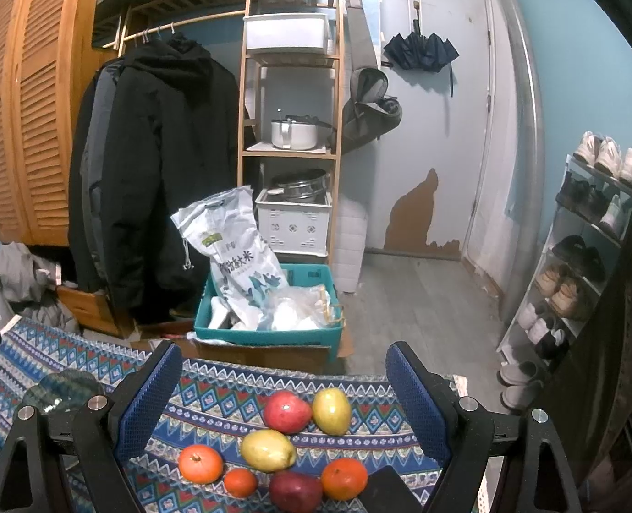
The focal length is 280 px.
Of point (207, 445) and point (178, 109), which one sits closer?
point (207, 445)

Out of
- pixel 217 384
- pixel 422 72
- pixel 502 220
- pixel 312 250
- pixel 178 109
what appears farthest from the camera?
pixel 502 220

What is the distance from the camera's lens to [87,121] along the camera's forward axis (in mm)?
536

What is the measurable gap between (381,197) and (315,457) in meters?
1.494

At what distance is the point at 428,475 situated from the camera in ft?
1.033

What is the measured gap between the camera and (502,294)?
140.2 centimetres

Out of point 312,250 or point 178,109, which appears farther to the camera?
point 312,250

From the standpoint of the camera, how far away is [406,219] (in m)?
1.702

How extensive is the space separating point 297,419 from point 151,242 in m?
0.602

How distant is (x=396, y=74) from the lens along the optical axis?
1.291m

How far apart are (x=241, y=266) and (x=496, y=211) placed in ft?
5.089

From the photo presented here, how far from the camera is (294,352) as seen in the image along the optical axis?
65.1cm

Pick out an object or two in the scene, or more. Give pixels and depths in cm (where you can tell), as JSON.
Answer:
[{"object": "patterned tablecloth", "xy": [215, 400], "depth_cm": 42.1}, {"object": "shoe rack", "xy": [581, 258]}, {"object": "dark red fruit", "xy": [296, 492], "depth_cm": 26.1}, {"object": "coat rack", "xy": [205, 14]}, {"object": "red apple", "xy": [287, 412], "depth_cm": 36.6}]

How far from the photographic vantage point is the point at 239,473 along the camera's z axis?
29.0cm

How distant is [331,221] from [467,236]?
1340mm

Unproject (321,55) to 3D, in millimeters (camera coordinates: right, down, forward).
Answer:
(34, -605, 696)

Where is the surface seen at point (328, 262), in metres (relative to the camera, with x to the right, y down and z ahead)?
(0.039, 0.018, 0.884)

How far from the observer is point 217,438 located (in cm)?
36.3
